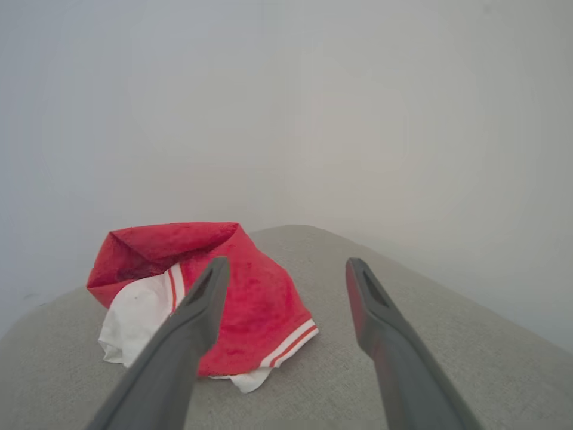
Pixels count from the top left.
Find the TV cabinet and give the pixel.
TV cabinet not visible
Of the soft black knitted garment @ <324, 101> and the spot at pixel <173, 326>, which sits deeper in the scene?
no soft black knitted garment in this image
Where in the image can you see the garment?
<251, 298>
